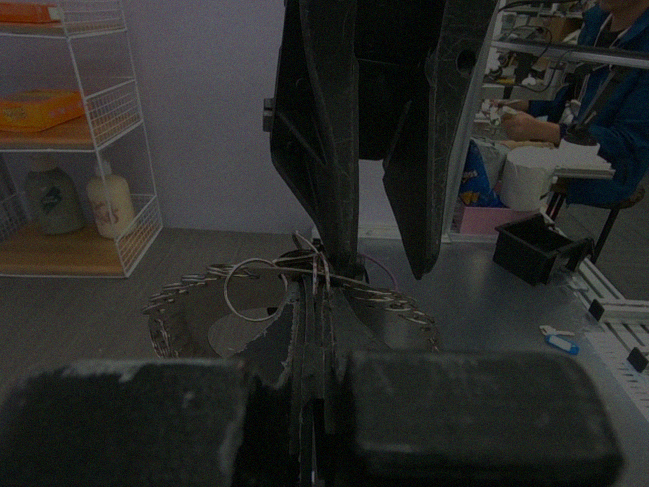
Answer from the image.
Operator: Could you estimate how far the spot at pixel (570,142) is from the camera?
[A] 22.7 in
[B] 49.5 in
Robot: B
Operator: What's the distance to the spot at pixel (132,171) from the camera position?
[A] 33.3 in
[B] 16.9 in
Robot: A
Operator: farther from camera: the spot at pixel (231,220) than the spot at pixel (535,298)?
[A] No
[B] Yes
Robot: B
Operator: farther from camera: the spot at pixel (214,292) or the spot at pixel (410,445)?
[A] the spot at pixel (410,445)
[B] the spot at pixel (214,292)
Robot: B
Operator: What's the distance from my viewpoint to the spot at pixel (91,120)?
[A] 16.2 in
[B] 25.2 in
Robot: B
